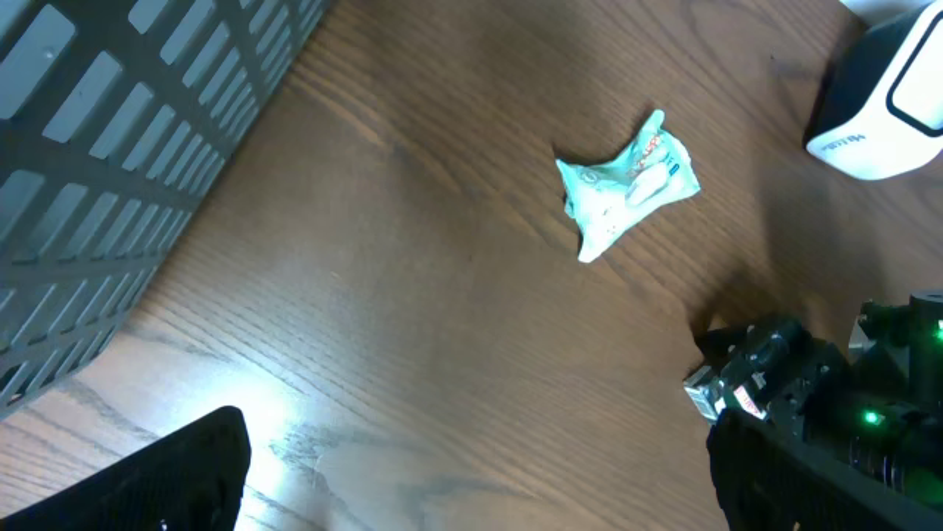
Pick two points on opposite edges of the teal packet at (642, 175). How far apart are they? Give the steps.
True size ~ 10.6 cm
Edge pixels: (567, 214), (686, 153)
Size in the image = sqrt((686 - 567)**2 + (214 - 153)**2) = 134 px
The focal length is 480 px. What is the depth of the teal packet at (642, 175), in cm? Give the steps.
Distance = focal length * true size / size in the image = 480 * 10.6 / 134 = 38.0 cm
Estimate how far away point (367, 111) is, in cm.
34.6
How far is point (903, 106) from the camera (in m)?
0.38
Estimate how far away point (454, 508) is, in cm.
36.2
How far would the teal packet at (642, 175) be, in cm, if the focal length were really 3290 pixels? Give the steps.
Distance = focal length * true size / size in the image = 3290 * 10.6 / 134 = 260.3 cm
